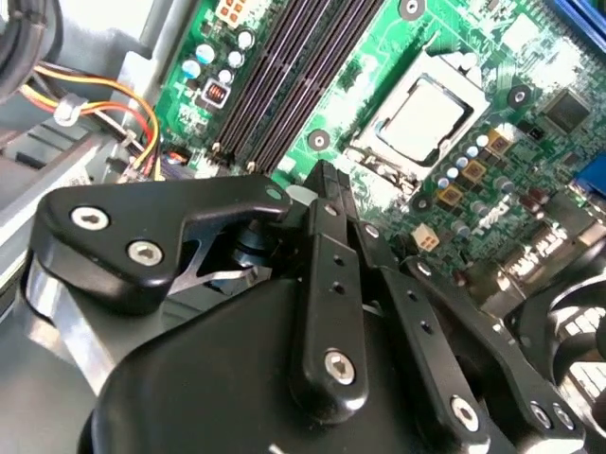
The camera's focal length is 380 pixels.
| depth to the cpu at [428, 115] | 20 centimetres |
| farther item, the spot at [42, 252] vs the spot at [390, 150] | the spot at [390, 150] |
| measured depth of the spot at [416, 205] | 23 centimetres |
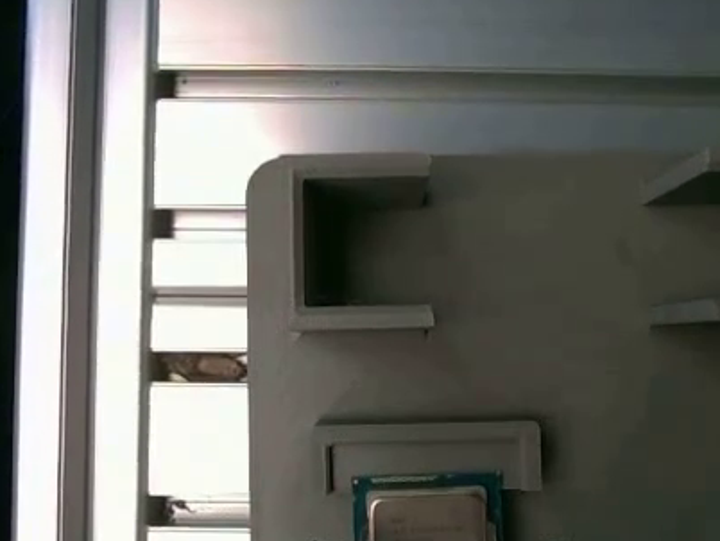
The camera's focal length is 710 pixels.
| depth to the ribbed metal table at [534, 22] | 20 centimetres |
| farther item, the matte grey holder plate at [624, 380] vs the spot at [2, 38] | the spot at [2, 38] |
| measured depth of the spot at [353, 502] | 18 centimetres |
